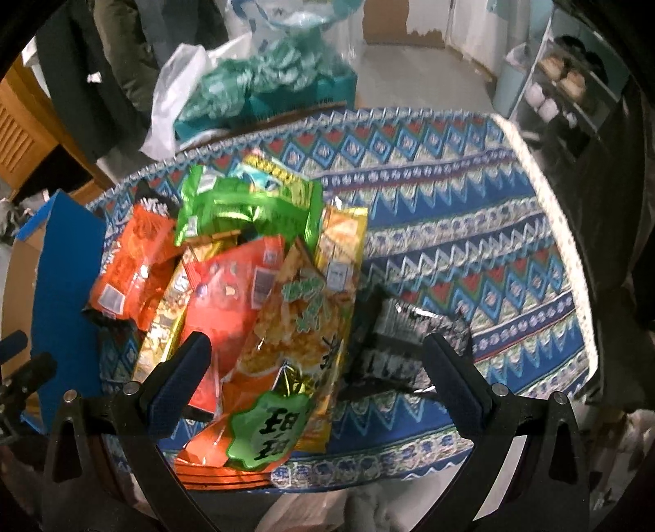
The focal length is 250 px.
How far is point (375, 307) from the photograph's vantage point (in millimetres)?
212

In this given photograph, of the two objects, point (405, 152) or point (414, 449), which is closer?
point (414, 449)

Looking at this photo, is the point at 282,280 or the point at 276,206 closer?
the point at 282,280

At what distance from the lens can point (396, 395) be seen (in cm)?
19.3

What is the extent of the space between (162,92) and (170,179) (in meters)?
0.235

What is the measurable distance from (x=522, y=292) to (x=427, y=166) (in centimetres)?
18.9

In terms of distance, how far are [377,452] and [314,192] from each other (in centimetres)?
24.2

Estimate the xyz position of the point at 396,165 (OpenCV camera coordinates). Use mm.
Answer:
(96, -120, 278)

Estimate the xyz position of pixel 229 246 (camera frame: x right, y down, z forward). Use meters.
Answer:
(-0.082, -0.017, 0.226)

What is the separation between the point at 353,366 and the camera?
0.193 meters

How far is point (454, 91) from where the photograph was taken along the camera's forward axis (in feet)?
2.875

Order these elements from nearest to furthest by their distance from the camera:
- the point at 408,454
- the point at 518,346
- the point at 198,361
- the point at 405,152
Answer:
the point at 198,361 < the point at 408,454 < the point at 518,346 < the point at 405,152

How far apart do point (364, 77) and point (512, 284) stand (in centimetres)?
117.0

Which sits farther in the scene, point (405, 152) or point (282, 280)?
point (405, 152)

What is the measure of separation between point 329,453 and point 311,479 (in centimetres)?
3.0

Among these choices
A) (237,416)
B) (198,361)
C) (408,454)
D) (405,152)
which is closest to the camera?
(198,361)

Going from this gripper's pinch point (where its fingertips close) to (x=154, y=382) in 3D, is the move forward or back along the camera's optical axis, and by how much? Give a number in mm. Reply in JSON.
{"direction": "back", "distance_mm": 64}

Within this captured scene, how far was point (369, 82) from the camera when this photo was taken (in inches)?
36.37

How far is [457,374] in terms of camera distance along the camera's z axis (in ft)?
0.236

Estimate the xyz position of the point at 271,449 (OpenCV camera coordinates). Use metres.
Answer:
(-0.027, 0.109, 0.119)

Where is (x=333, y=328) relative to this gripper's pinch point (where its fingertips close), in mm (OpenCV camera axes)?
(9, 4, 28)

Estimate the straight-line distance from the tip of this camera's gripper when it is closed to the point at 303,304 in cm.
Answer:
2.0

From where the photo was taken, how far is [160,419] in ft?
0.190

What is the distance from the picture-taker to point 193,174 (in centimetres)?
21.4

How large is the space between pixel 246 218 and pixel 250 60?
0.344m

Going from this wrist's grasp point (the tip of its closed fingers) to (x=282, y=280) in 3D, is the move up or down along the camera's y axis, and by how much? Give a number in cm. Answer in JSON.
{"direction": "up", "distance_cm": 2.8}

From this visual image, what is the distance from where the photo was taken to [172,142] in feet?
1.230
